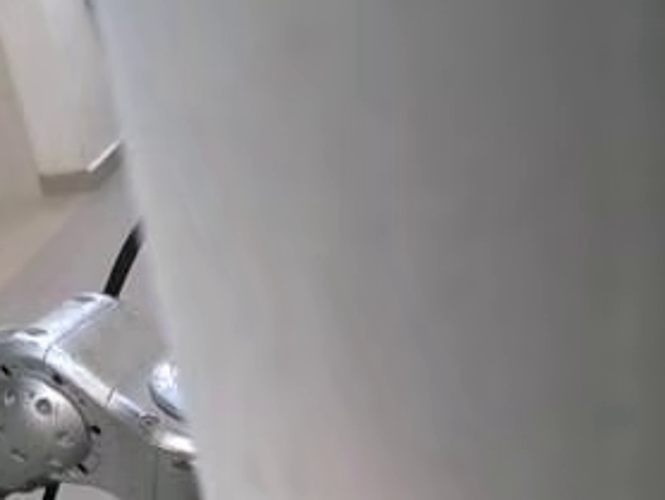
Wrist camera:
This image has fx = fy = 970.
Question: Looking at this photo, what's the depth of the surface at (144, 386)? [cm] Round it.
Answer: 33 centimetres

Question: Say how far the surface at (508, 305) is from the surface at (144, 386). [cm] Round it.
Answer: 29 centimetres

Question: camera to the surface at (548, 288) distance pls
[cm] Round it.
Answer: 5 centimetres

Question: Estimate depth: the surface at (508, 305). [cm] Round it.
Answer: 5 centimetres

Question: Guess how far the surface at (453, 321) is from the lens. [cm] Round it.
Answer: 5 centimetres

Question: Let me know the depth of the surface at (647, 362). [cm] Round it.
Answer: 5 centimetres

